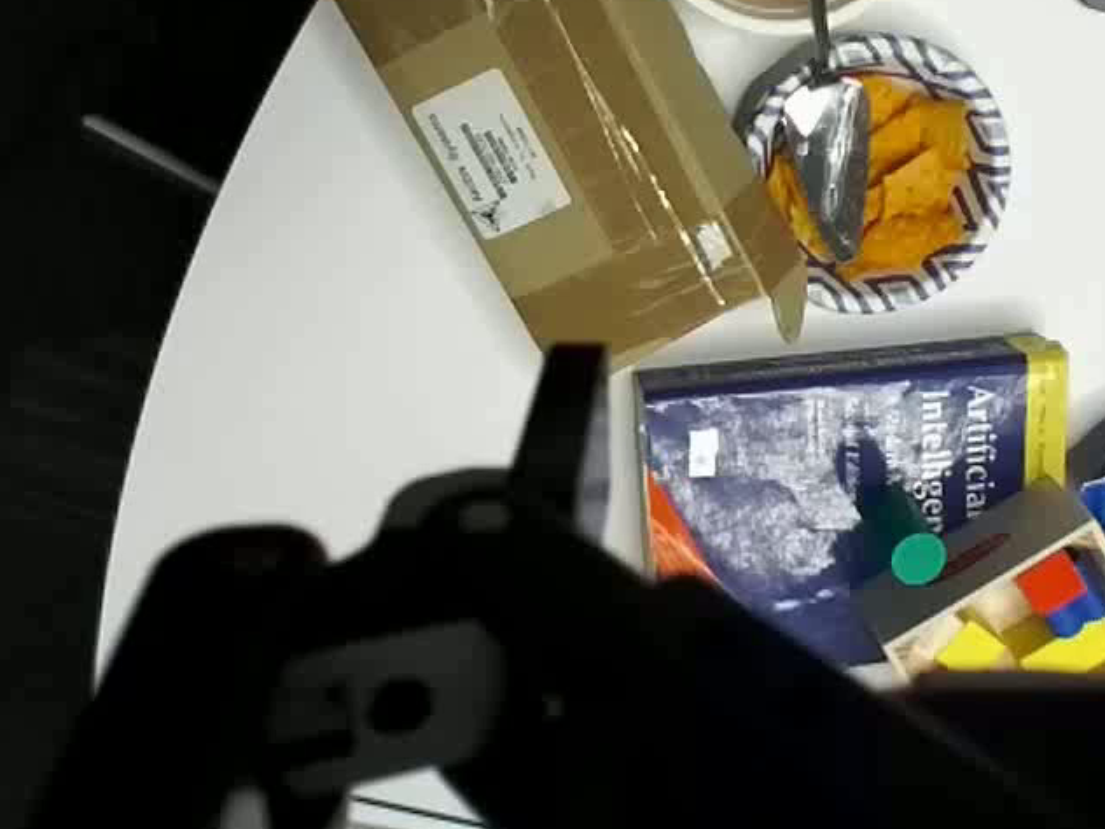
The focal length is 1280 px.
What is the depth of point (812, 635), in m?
0.743
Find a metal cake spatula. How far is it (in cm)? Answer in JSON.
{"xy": [827, 153], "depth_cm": 69.0}
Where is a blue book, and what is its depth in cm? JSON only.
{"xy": [801, 467], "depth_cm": 71.5}
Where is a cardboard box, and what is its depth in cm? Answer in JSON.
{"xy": [556, 100], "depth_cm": 62.2}
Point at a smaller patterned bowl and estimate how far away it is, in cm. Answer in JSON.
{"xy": [986, 170], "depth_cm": 70.3}
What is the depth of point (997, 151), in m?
0.697
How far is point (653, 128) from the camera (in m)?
0.623
